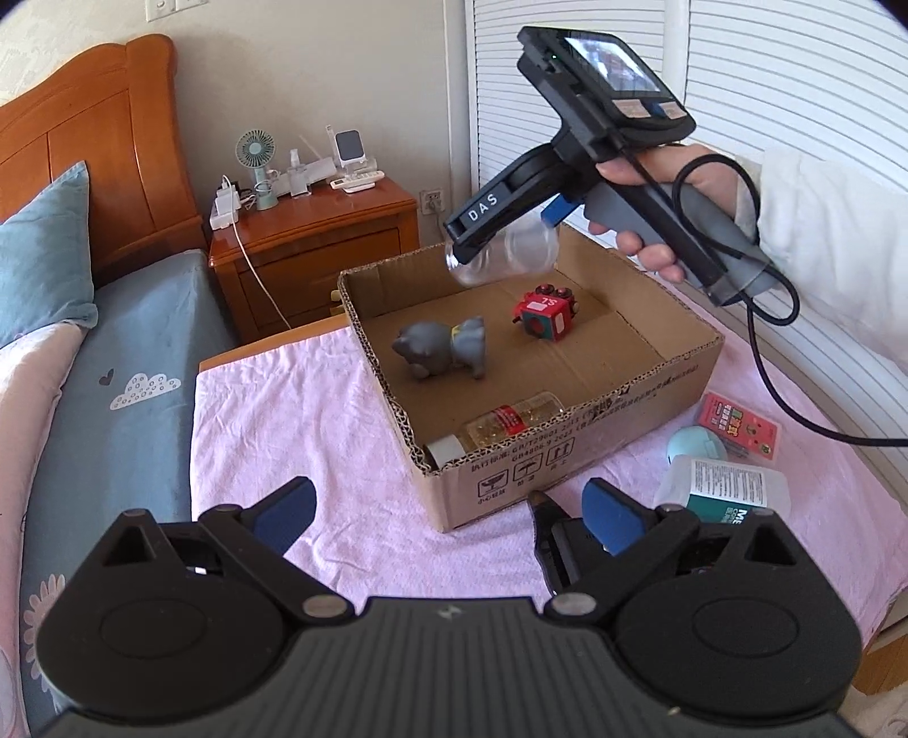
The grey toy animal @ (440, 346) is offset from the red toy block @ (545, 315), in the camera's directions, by 9.0 centimeters to the left, 3.0 centimeters down and 3.1 centimeters back.
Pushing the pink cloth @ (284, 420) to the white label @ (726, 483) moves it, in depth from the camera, closer
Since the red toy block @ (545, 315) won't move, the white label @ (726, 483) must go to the left in the image to meet it.
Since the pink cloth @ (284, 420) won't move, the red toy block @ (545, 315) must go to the left in the image to meet it.
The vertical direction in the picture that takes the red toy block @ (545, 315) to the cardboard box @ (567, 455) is down.
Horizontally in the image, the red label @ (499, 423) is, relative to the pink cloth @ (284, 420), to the right.
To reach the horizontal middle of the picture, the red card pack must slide left.
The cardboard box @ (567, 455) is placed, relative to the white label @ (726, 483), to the left in this shot.
